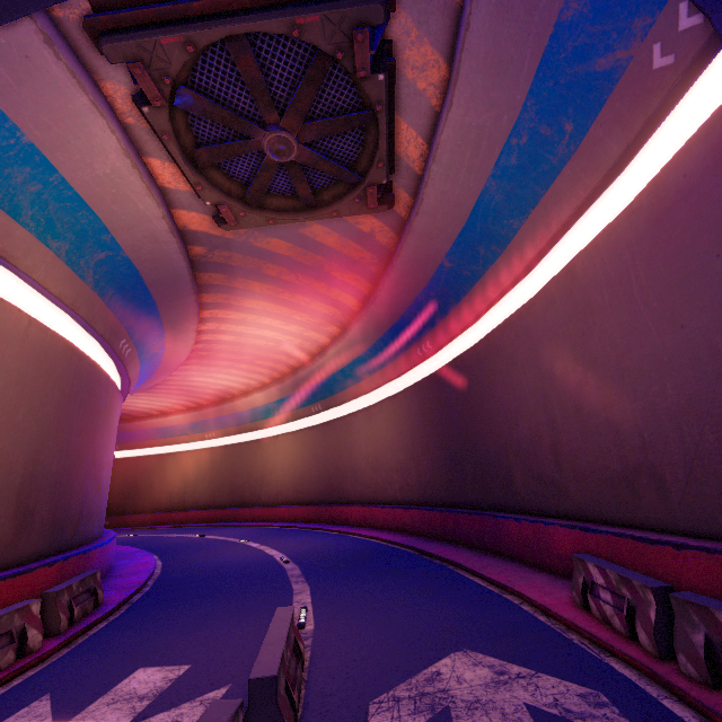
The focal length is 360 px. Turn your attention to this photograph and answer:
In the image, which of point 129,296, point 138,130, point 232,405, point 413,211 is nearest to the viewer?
point 138,130

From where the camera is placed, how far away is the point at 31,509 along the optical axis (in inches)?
383

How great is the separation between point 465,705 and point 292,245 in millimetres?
14175

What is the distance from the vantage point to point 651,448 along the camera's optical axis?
7188 mm

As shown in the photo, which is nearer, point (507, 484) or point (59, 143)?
point (59, 143)

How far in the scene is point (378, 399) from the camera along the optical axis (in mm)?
24391

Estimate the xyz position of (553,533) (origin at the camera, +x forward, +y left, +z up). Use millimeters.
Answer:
(9523, -5074, -4539)

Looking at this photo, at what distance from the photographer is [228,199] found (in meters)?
10.8

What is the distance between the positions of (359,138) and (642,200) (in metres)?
6.82

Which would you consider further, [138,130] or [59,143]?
[138,130]

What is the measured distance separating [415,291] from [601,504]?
33.5 feet

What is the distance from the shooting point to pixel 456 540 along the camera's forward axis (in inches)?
580

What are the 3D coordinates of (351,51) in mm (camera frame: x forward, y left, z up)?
(7199, 191, 6176)

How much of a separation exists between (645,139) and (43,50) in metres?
11.6

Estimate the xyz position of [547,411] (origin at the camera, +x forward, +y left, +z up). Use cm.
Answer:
(1049, -543, -146)

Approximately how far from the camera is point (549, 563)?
967 centimetres

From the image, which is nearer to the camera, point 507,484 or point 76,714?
point 76,714

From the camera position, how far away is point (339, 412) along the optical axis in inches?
1128

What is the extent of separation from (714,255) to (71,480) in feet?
56.3

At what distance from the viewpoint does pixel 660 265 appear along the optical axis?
6777 mm

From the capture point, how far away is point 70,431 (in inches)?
460

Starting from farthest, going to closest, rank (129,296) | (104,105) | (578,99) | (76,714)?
(129,296) → (104,105) → (578,99) → (76,714)

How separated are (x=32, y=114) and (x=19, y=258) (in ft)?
11.2
